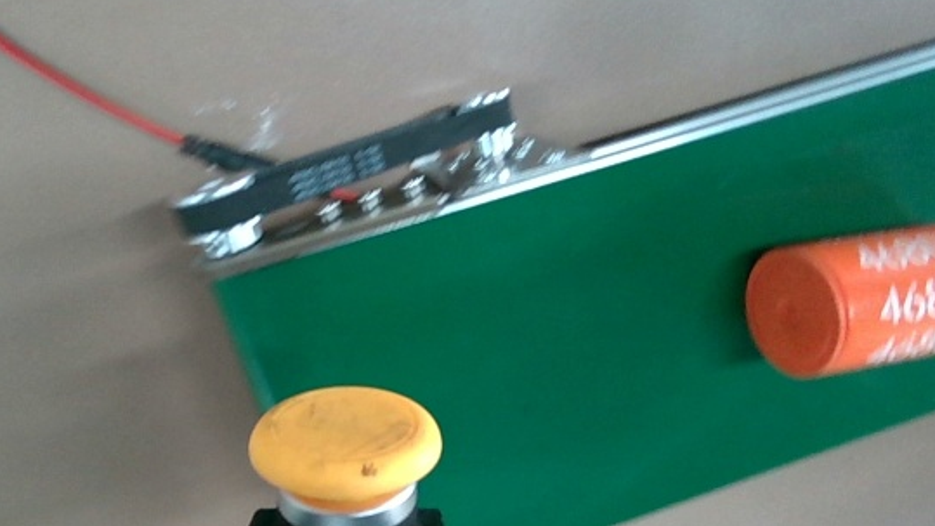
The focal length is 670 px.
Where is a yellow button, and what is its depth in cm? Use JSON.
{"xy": [340, 450], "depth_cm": 13.0}
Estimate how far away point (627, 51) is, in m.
0.280
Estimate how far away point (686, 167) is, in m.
0.228
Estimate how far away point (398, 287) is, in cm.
22.4
